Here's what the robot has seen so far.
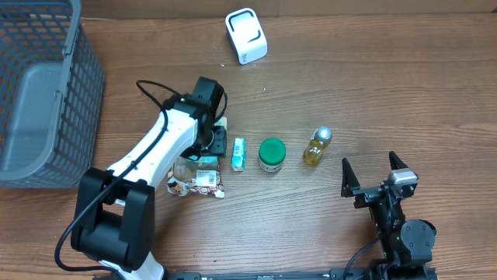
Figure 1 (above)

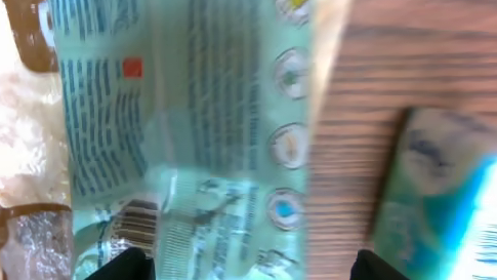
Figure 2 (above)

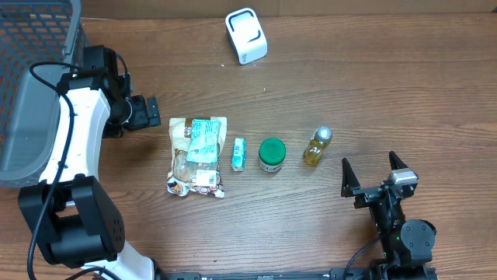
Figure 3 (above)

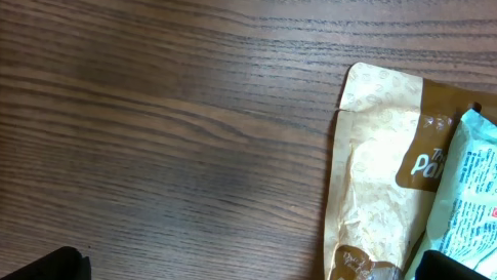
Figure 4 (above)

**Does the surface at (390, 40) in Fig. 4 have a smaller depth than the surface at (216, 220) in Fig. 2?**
No.

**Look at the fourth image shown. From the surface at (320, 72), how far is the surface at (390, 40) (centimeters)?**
4.2 cm.

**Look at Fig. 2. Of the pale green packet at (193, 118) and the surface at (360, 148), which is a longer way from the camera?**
The surface at (360, 148).

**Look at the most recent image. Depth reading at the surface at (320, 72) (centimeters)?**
18.7 cm.

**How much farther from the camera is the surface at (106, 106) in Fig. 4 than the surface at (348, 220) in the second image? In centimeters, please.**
3.4 cm.

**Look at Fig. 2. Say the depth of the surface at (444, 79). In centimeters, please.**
13.1 cm.

